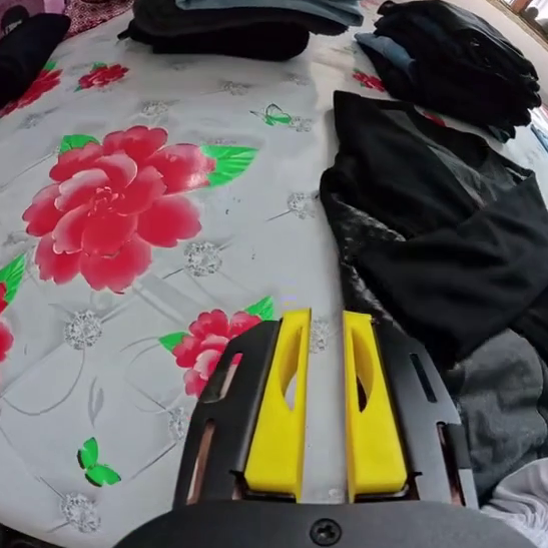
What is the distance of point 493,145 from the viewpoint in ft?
1.82

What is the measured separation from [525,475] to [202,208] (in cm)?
45.4

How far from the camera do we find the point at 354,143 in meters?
0.34

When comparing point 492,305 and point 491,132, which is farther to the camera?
point 491,132

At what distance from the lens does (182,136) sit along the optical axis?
33.8cm

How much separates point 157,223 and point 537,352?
499 millimetres

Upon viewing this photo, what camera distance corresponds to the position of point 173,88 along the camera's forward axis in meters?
0.39

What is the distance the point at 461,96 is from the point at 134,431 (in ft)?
2.55

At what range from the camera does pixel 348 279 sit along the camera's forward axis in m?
0.28

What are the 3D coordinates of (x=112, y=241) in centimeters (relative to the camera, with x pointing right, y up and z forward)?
(-16.2, 3.5, 26.4)

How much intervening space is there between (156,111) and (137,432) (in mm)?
389

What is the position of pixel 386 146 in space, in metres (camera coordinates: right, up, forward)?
(0.141, 0.175, 0.338)

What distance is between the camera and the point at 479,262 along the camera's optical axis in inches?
11.88

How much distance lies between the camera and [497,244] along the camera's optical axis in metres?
0.32

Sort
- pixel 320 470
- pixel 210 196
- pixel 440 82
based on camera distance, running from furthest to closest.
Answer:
pixel 440 82 > pixel 210 196 > pixel 320 470

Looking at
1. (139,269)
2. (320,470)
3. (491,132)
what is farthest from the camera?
(491,132)

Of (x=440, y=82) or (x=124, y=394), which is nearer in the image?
(x=124, y=394)

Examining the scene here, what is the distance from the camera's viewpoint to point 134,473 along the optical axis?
6.84 inches

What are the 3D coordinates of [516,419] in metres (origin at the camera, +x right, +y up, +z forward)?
(0.273, -0.161, 0.210)

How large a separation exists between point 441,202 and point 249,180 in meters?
0.25

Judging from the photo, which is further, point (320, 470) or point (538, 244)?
point (538, 244)

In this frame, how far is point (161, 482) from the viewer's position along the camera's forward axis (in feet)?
0.57

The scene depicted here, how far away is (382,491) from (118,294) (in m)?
0.26
